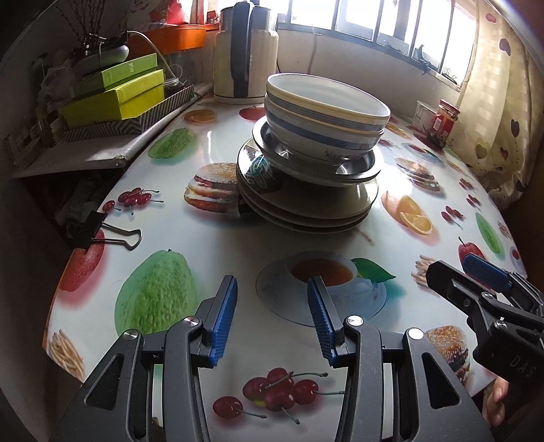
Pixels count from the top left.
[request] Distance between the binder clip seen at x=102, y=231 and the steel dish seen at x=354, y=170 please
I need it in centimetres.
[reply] approximately 25.7 cm
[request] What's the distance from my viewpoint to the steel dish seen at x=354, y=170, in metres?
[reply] approximately 0.162 m
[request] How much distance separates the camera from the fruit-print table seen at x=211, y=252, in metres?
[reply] approximately 0.170 m
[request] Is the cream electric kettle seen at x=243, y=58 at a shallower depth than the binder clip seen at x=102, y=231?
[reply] no
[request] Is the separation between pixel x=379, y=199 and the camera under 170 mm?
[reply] no
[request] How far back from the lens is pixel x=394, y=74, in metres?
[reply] approximately 0.464 m
